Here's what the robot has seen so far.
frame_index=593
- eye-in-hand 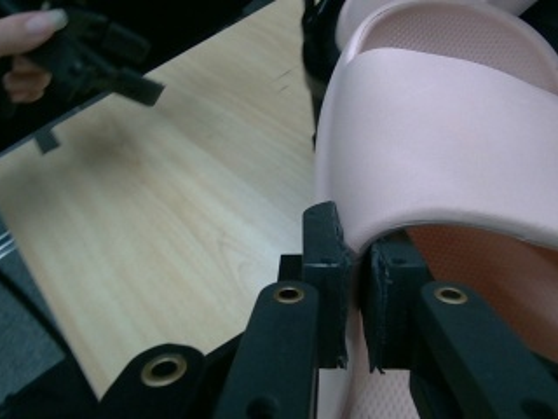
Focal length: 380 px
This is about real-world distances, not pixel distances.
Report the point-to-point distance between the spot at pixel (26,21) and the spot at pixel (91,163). 14.9 cm
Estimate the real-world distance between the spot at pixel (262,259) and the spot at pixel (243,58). 28.9 cm
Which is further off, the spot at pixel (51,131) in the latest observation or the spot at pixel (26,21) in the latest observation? the spot at pixel (51,131) in the latest observation
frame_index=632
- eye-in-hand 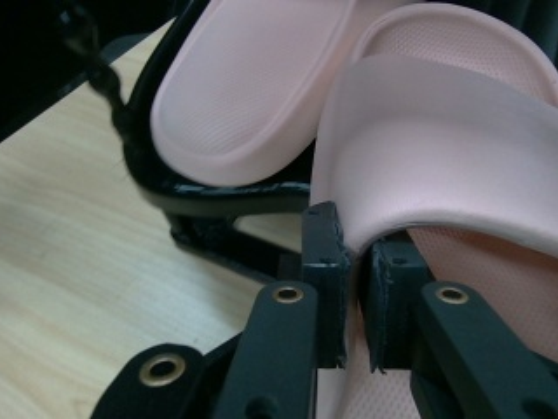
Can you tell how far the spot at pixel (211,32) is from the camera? 21.2 cm
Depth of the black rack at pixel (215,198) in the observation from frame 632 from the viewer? 20.3 cm
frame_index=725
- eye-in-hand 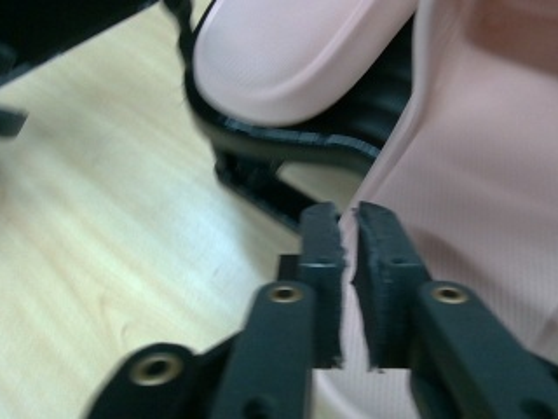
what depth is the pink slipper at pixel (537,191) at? 13.5 cm
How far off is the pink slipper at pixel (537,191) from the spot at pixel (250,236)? 19.7 cm
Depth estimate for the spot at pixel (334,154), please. 18.1 cm
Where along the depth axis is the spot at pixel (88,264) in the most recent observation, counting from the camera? 29.0 cm
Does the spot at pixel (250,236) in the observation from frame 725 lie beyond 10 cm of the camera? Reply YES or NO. YES
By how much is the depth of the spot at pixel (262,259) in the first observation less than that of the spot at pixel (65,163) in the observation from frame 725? 5.0 cm
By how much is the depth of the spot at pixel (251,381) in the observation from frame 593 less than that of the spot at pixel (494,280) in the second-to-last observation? 8.1 cm
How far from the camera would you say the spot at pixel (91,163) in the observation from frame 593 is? 40.6 cm
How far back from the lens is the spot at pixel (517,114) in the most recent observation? 15.1 cm
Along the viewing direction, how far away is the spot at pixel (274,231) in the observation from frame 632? 31.2 cm
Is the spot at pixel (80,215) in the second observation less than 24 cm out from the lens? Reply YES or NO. NO
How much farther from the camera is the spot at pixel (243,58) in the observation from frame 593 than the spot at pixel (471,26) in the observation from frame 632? 29.5 cm
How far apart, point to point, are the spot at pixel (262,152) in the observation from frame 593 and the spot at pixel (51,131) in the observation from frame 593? 25.8 cm
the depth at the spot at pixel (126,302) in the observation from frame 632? 29.1 cm
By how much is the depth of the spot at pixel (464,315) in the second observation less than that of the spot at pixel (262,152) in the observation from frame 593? 30.9 cm
